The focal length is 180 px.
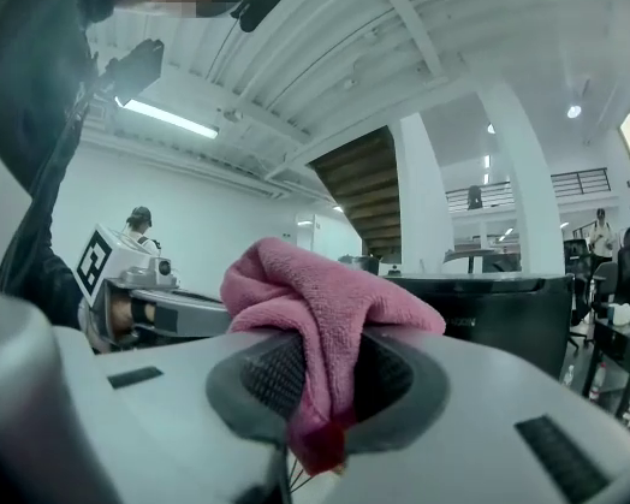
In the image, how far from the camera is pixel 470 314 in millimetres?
247

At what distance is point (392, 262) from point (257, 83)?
2.548 m

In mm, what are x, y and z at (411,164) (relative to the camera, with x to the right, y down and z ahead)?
(945, -843, 1492)

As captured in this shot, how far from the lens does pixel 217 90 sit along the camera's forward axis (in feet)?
4.268

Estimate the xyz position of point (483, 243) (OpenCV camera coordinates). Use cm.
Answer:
(549.9, -11.0, 455.5)

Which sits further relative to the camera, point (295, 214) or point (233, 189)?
point (295, 214)

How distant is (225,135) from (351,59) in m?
1.931

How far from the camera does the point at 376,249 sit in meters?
3.613

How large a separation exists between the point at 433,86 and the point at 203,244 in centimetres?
363.3

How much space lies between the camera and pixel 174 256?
2493 millimetres

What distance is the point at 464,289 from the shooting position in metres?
0.266

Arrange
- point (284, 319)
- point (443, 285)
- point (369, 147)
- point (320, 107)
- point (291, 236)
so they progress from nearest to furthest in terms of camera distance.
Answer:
point (284, 319)
point (443, 285)
point (320, 107)
point (369, 147)
point (291, 236)

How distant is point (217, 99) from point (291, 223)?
2.901 metres

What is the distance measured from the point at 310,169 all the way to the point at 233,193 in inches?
61.21

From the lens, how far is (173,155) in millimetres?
2118

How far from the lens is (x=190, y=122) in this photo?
4.591ft

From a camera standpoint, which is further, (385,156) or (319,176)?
(319,176)

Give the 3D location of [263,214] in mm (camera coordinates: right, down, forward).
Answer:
(-1052, -747, 3591)

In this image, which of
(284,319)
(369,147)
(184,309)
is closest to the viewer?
(284,319)

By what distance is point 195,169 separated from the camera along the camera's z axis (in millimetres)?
2376

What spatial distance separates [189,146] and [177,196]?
0.844 m

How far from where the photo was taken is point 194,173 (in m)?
2.545
